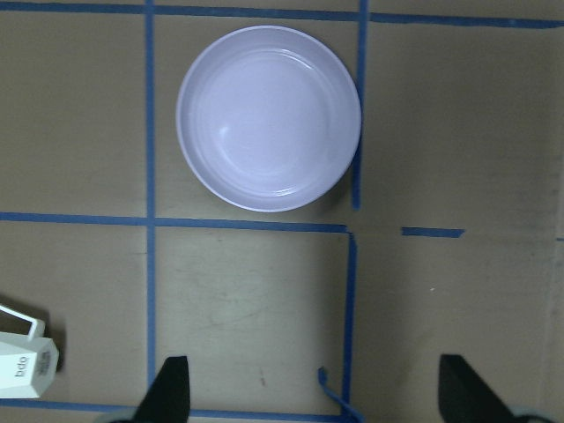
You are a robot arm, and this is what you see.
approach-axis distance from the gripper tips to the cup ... 27 cm
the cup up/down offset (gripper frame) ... down 14 cm
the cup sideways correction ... left 30 cm
